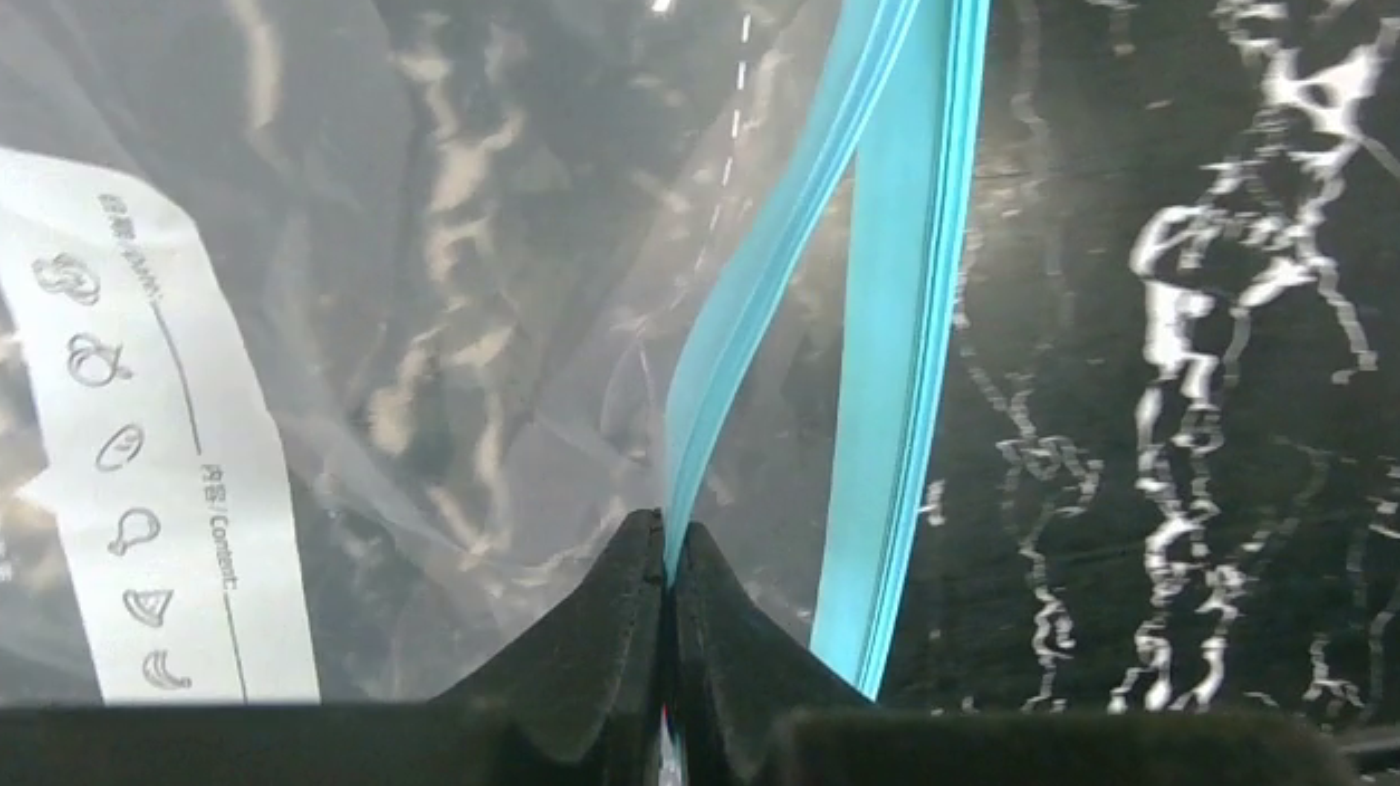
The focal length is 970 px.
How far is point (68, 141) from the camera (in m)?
0.223
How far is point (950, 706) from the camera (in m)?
0.336
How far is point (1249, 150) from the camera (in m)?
0.249
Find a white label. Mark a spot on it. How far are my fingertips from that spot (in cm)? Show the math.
Where the fingertips would meet: at (666, 535), depth ≈ 14.9 cm
White label: at (164, 490), depth ≈ 26.7 cm
Forward = object depth - fingertip depth = 26.7 - 14.9 = 11.8 cm
Right of the fingertips ≈ -14.2 cm
Down from the fingertips ≈ 0.2 cm
Distance = sqrt(forward^2 + right^2 + down^2) = sqrt(11.8^2 + (-14.2)^2 + 0.2^2) = 18.5 cm
